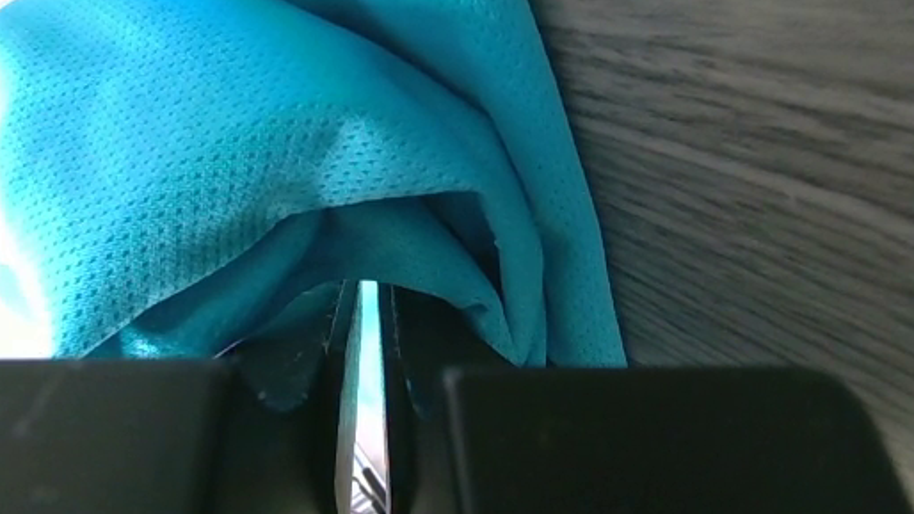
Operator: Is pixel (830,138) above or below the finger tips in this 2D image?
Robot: above
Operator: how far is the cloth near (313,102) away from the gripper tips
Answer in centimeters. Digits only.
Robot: 7
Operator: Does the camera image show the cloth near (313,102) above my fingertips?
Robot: yes
